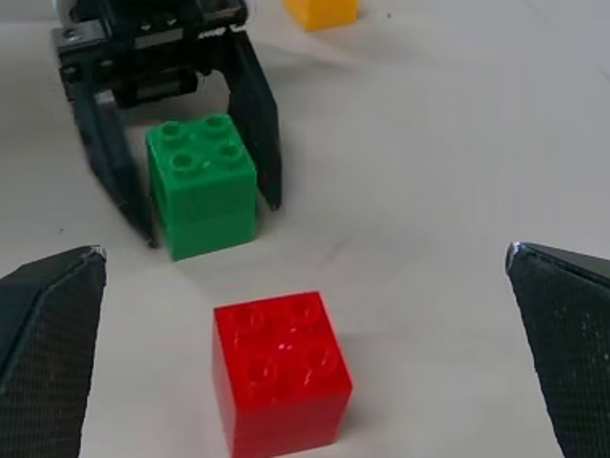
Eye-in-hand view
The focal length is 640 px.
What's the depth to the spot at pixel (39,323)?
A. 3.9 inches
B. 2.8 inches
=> B
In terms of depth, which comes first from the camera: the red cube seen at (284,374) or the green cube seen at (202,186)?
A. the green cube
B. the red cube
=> B
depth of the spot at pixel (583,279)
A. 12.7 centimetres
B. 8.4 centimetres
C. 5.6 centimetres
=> B
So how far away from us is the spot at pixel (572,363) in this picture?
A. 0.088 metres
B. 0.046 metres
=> A
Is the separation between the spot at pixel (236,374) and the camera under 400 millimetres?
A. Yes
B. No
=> A
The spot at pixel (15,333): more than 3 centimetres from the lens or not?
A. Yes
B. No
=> A
